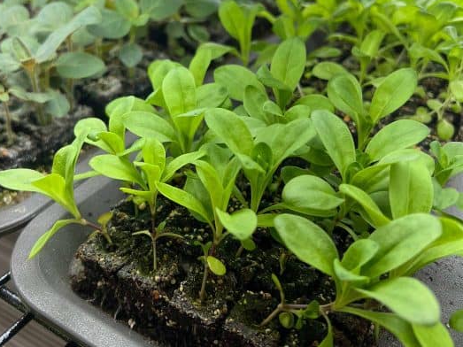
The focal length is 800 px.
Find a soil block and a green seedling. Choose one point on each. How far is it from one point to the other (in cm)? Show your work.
Soil block: at (219, 313), depth ≈ 26.7 cm
Green seedling: at (214, 206), depth ≈ 26.4 cm
Offset in the image plane ≈ 3.6 cm
Depth offset = 26.7 - 26.4 = 0.3 cm
Straight-line distance = √(offset in the image plane² + depth offset²) = √(3.6² + 0.3²) = 3.6 cm
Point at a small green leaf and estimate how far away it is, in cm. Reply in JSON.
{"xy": [405, 299], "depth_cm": 21.4}
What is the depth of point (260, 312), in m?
0.269
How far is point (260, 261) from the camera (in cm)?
28.5
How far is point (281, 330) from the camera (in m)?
0.263
